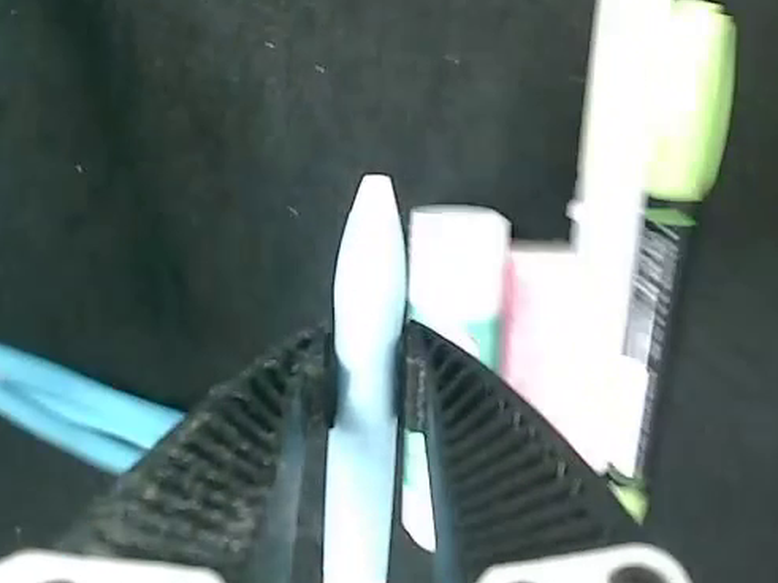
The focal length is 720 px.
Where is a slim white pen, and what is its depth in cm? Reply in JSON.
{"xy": [369, 290], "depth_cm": 12.9}
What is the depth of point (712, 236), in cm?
16.7
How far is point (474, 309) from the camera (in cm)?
15.8
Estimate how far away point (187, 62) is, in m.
0.16
